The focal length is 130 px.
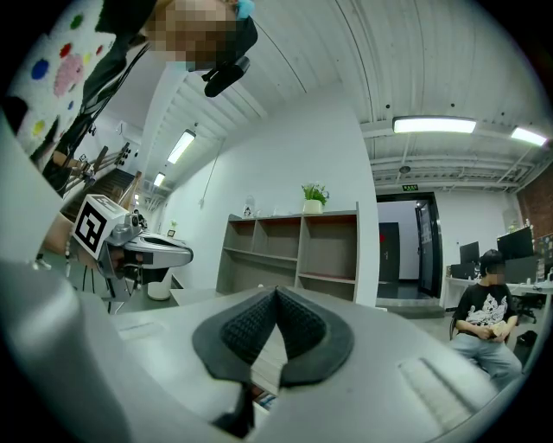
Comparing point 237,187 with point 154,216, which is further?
point 154,216

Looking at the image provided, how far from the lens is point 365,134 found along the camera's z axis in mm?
1393

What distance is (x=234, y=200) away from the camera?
123.4 cm

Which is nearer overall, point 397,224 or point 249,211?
point 249,211

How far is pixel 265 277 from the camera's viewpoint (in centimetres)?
79.2

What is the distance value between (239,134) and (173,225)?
183.4 centimetres

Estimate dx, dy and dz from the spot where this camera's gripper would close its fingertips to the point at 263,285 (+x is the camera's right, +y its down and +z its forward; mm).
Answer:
(-80, 368, 678)

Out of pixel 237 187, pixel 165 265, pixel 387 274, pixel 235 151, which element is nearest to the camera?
pixel 165 265

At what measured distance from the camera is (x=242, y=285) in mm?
879

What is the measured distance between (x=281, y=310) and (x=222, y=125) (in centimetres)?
250.8

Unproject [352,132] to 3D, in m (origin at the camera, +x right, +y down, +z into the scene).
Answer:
(0.522, -0.598, 0.739)

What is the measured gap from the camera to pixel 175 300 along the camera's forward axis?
0.529m

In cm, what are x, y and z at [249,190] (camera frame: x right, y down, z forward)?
(-24.5, -25.4, 114.7)

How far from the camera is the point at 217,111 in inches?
59.91

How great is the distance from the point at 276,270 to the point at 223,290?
46.4 centimetres

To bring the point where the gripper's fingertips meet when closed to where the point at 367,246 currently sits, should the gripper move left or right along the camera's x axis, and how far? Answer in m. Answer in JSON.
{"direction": "right", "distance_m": 0.432}

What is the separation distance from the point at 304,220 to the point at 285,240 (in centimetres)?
21.6

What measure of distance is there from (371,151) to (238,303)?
259.8 cm

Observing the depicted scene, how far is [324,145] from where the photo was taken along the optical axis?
836 millimetres

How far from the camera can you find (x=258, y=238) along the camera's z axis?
808 millimetres

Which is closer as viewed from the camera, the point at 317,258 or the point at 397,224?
the point at 317,258

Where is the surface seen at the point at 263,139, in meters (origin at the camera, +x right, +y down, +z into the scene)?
(-0.147, -0.862, 1.294)

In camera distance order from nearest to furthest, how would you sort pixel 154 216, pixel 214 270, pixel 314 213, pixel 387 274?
pixel 314 213
pixel 214 270
pixel 387 274
pixel 154 216

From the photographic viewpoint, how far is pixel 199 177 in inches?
84.07

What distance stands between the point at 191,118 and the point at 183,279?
8.131ft

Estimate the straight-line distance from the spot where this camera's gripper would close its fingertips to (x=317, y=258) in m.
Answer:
0.608

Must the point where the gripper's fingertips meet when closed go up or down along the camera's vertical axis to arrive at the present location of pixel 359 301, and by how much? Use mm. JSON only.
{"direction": "down", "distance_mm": 318}
